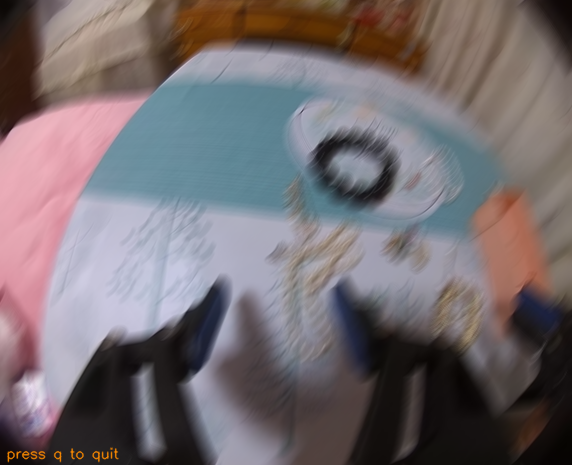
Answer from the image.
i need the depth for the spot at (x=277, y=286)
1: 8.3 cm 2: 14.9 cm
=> 2: 14.9 cm
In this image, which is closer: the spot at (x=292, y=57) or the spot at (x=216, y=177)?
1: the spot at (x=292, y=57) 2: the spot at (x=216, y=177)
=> 2: the spot at (x=216, y=177)
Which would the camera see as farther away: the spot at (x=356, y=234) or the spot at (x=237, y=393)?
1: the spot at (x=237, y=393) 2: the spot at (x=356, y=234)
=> 2: the spot at (x=356, y=234)
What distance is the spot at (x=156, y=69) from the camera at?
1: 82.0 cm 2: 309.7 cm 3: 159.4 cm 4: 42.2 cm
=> 1: 82.0 cm
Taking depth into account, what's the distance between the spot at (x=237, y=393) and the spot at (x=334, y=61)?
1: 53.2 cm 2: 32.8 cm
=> 1: 53.2 cm
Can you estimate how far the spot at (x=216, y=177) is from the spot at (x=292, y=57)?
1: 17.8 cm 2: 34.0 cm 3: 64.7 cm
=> 2: 34.0 cm
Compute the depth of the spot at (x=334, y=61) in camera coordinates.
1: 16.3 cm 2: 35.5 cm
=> 2: 35.5 cm
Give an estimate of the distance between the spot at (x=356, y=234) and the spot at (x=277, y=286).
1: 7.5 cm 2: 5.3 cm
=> 1: 7.5 cm
